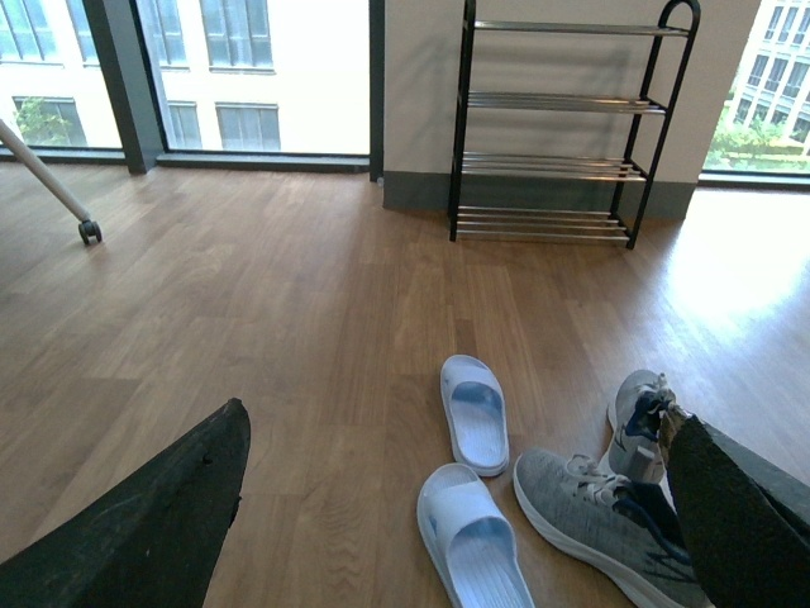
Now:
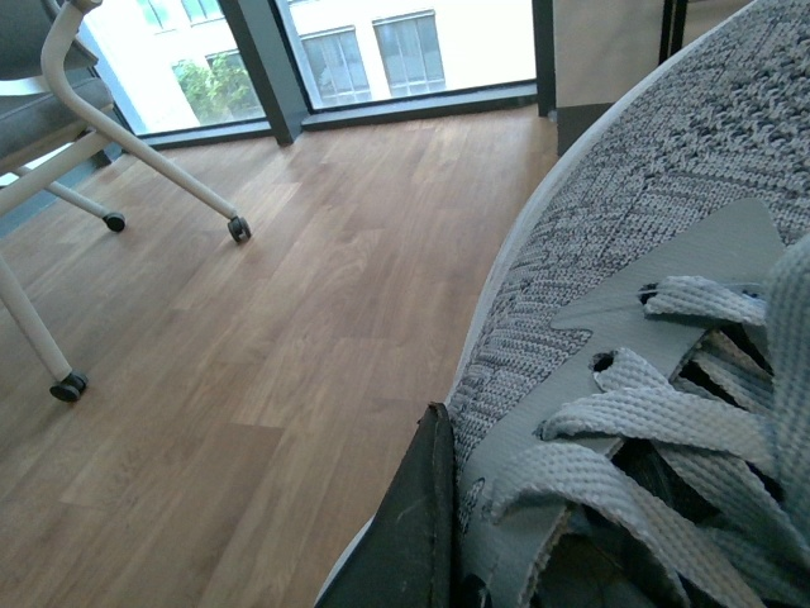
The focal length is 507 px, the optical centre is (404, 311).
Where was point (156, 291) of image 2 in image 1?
out of view
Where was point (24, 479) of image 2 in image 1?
out of view
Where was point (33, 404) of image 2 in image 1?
out of view
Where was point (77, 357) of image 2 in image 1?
out of view
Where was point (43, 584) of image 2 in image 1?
out of view
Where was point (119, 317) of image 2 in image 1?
out of view
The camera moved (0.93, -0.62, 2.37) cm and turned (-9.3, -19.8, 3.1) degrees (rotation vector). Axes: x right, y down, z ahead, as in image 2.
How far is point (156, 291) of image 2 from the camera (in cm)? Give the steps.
In image 1: out of view, so can't triangulate
Depth ≈ 119.7 cm
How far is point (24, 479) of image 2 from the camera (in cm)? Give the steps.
In image 1: out of view, so can't triangulate
Depth ≈ 82.4 cm
